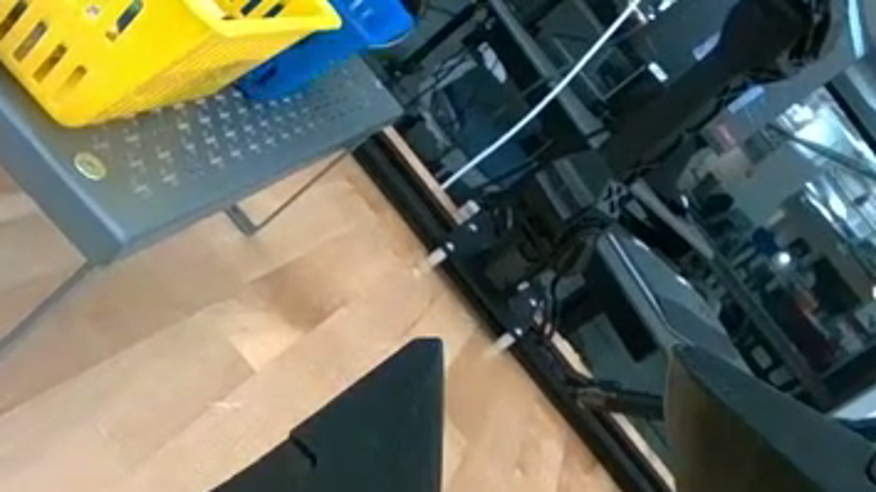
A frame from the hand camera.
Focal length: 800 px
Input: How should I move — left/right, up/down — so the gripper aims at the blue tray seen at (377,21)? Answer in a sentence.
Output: That's 51 millimetres to the left and 26 millimetres up.
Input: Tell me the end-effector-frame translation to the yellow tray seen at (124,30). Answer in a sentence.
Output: Go 96 millimetres to the left, 36 millimetres up and 104 millimetres forward.
